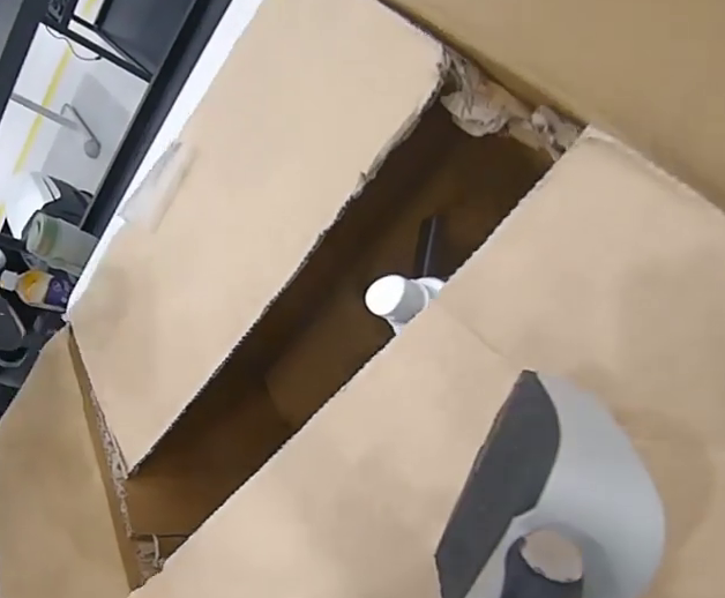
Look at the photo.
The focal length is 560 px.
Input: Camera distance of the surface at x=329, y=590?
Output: 15.0 cm
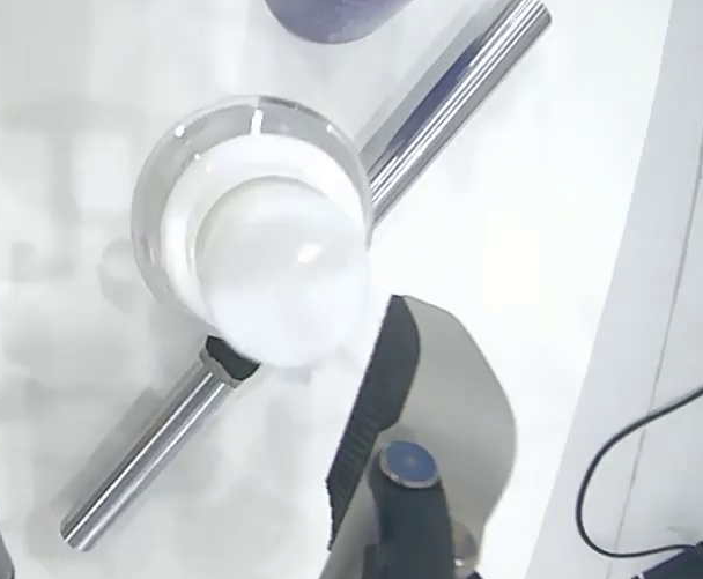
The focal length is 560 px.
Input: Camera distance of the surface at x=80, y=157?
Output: 16.5 cm
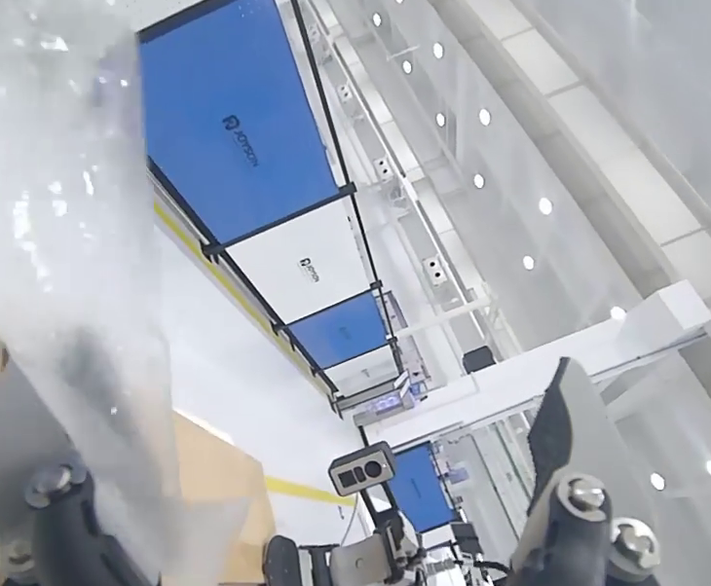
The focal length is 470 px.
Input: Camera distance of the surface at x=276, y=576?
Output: 35.4 cm
